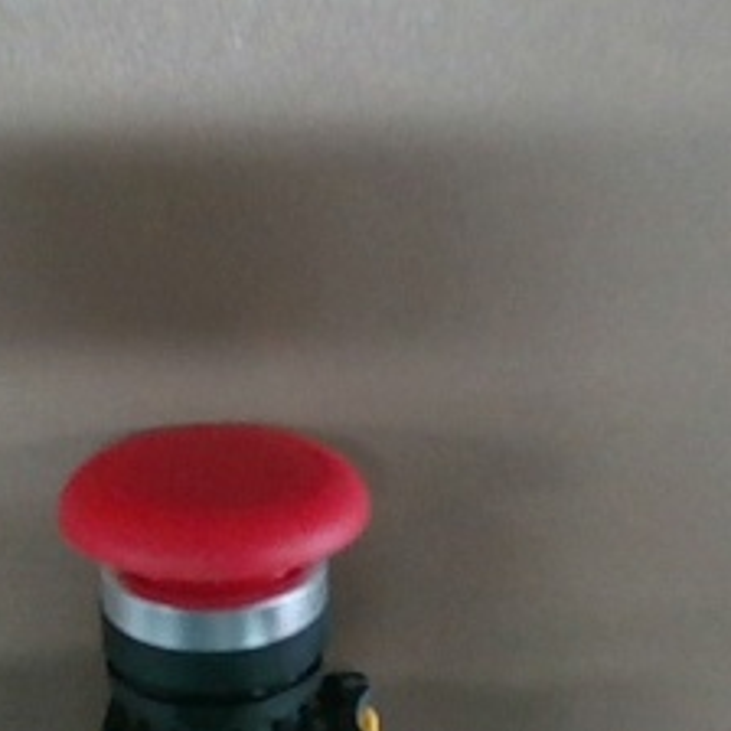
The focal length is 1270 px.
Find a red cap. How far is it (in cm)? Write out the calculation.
Position in the image: (213, 517)
Endpoints: (60, 517), (367, 517)
Size in pixels = 367 - 60 = 307 px
Physical size ≈ 3.8 cm
Depth = focal length · physical size / size in pixels = 1270 · 3.8 / 307 = 15.7 cm
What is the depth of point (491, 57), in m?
0.16
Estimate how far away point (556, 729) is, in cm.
19.0
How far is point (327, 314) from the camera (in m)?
0.17
